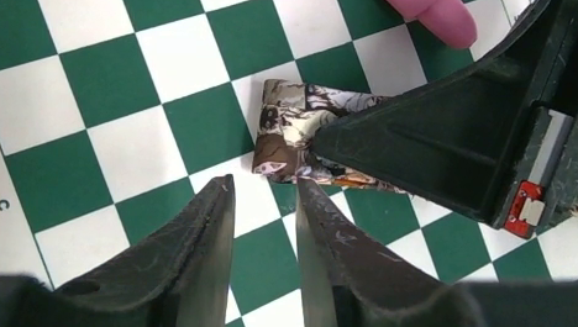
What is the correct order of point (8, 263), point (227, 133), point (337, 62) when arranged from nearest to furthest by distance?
point (8, 263)
point (227, 133)
point (337, 62)

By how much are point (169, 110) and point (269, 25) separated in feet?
0.228

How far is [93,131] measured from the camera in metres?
0.242

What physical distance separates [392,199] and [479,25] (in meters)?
0.123

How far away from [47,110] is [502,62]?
0.198m

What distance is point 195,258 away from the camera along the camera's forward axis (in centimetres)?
8.8

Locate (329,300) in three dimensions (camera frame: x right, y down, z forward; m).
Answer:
(0.005, 0.017, 0.068)

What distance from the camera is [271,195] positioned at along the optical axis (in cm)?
27.2

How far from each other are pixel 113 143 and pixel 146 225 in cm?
4.1

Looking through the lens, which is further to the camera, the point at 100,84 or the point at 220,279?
the point at 100,84

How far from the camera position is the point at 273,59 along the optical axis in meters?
0.274

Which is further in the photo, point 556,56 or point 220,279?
point 556,56

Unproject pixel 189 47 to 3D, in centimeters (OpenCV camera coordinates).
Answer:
(-5.0, -5.8, 25.9)

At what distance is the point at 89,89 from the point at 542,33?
0.197 metres

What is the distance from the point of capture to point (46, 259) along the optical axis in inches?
9.21

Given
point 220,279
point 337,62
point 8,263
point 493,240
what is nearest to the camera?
point 220,279

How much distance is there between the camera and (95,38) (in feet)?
0.799

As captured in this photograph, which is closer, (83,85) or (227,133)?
(83,85)

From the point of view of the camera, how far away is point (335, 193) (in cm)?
28.5

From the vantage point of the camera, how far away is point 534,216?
0.658ft

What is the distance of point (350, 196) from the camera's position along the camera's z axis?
288mm

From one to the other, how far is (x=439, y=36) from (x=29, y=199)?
22.7 centimetres

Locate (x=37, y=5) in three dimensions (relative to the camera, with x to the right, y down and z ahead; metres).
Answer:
(-0.116, -0.073, 0.235)
